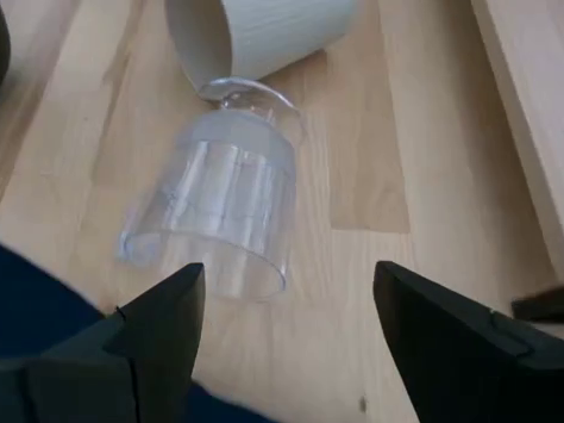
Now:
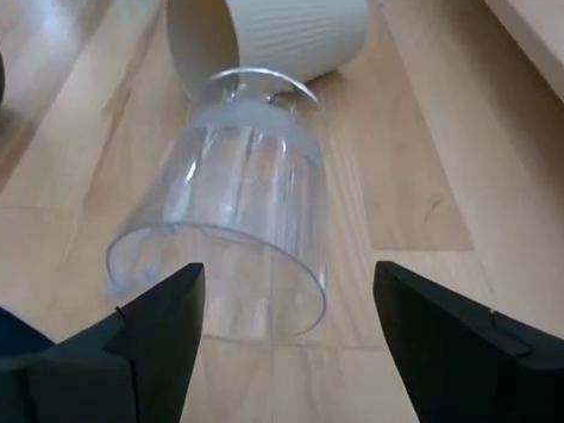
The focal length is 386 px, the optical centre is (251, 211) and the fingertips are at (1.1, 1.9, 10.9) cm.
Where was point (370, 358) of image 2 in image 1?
[318, 314]
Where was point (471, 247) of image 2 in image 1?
[408, 230]
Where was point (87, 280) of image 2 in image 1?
[101, 245]
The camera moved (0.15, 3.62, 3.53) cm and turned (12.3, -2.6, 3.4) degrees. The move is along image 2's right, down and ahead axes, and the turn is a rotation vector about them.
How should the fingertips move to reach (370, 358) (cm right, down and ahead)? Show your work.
Match in image 1: (318, 314)
Lens distortion: small
Without the rotation = (318, 314) rotated by (-12.3, 2.6, -3.4) degrees = (352, 406)
Parallax in y = 406 - 358 = 48 px
Pixels from centre = 406 - 211 = 195 px
Depth = (focal length · move down - pixels from centre · move ahead) / parallax = (386 · 3.62 - 195 · 3.53) / 48 = (1397.32 - 688.35) / 48 = 708.97 / 48 = 14.8 cm
Right of the camera = (x - centre x) · depth / focal length = (370 - 251) · 14.8 / 386 = 4.6 cm
Down from the camera = (y - centre y) · depth / focal length = (358 - 211) · 14.8 / 386 = 5.6 cm
Offset = (right, down, depth) - fingertips = (4.6, 5.6, 14.8) - (1.1, 1.9, 10.9) = (3.5, 3.7, 3.9) cm
Between the fingers? no
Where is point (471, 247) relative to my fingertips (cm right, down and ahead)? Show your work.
Match in image 1: (408, 230)
Lens distortion: small
Without the rotation = (408, 230) rotated by (-12.3, 2.6, -3.4) degrees = (438, 306)
Parallax in y = 306 - 247 = 59 px
Pixels from centre = 306 - 211 = 95 px
Depth = (focal length · move down - pixels from centre · move ahead) / parallax = (386 · 3.62 - 95 · 3.53) / 59 = (1397.32 - 335.35) / 59 = 1061.97 / 59 = 18.0 cm
Right of the camera = (x - centre x) · depth / focal length = (471 - 251) · 18.0 / 386 = 10.3 cm
Down from the camera = (y - centre y) · depth / focal length = (247 - 211) · 18.0 / 386 = 1.7 cm
Offset = (right, down, depth) - fingertips = (10.3, 1.7, 18.0) - (1.1, 1.9, 10.9) = (9.2, -0.2, 7.1) cm
Between the fingers? no
